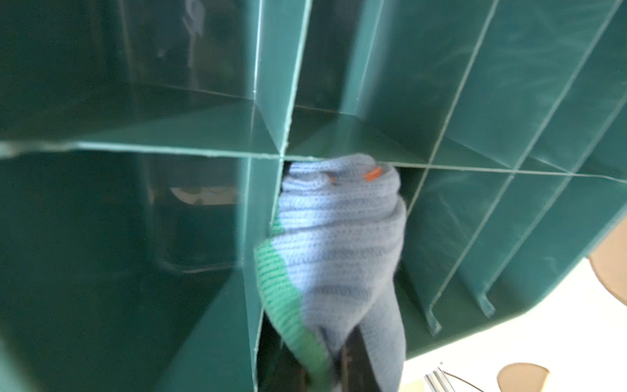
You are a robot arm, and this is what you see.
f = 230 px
sensor-to-point [457, 190] distance: 13.7 cm
point [292, 277] camera range: 7.2 cm
measured depth of point [310, 152]: 7.8 cm
range to point [400, 98]: 10.4 cm
measured distance point [165, 10] to point [292, 277]: 11.1 cm
point [515, 370] to point [447, 164] dist: 50.5 cm
